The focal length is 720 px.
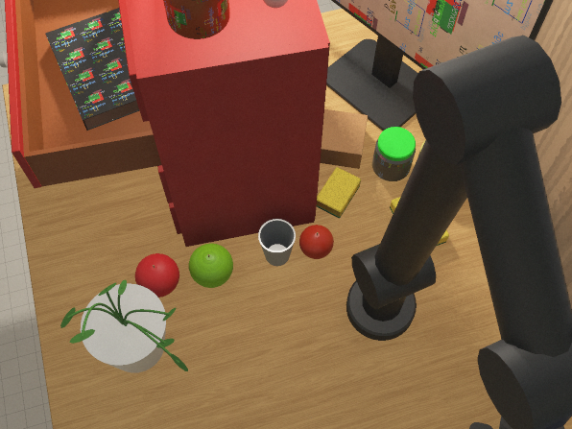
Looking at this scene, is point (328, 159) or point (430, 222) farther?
point (328, 159)

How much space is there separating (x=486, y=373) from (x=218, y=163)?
57.7 cm

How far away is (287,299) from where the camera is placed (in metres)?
1.378

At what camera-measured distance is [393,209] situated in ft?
4.759

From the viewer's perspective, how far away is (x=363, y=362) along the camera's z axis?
1.322m

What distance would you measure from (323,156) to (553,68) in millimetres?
833

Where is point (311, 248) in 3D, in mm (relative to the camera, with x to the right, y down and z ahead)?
(48, 64, 1370)

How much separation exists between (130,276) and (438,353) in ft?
1.976

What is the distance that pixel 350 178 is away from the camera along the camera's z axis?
1.466 m

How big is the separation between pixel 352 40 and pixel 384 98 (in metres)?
0.182

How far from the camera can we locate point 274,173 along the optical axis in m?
1.248

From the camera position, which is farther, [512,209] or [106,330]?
[106,330]

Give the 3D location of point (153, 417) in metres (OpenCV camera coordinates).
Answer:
(-0.234, 0.359, 1.276)

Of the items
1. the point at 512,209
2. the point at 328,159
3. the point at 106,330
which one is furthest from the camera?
the point at 328,159

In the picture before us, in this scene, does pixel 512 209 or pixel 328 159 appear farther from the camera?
pixel 328 159

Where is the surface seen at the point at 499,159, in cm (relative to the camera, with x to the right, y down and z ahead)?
(20.5, -5.2, 68.9)

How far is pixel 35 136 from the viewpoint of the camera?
1.164 m

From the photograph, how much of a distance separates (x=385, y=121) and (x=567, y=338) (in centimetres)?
89.4

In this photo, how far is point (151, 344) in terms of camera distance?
47.42 inches

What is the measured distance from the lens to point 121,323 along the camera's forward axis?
121.4 cm

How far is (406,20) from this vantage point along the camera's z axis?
1380mm

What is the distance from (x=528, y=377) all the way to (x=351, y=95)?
0.976m

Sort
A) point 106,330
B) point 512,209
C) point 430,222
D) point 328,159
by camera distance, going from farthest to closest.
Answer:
point 328,159 → point 106,330 → point 430,222 → point 512,209
